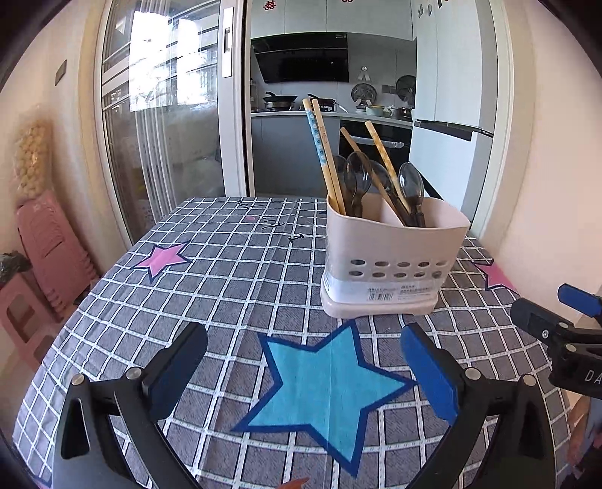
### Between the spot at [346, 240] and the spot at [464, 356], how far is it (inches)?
That's roughly 7.8 in.

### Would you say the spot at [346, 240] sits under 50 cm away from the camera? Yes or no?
yes

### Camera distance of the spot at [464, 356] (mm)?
Its depth is about 207 mm.

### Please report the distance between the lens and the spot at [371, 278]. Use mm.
Roughly 234 mm from the viewpoint.

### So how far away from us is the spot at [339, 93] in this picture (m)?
1.867 m or so.

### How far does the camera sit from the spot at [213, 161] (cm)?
It's about 64.9 cm away.

